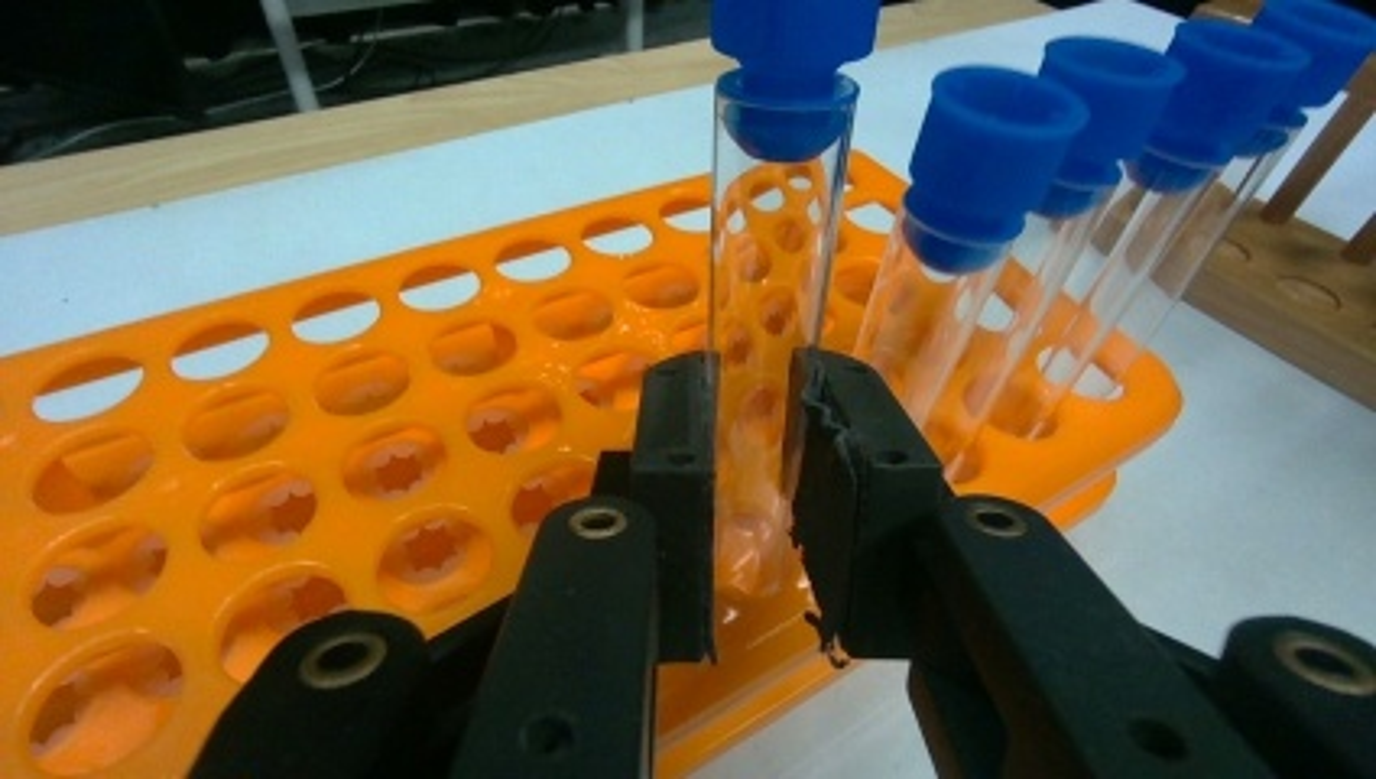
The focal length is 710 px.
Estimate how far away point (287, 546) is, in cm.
11.3
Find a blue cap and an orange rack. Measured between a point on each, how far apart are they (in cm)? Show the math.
Blue cap: pixel (1004, 121), depth ≈ 7.1 cm
Orange rack: pixel (293, 452), depth ≈ 12.5 cm
Difference across the image ≈ 10.9 cm
Depth difference = 12.5 − 7.1 = 5.4 cm
Distance = √(difference across the image² + depth difference²) = √(10.9² + 5.4²) = 12.2 cm
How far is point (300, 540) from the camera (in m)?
0.11
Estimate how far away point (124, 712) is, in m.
0.10
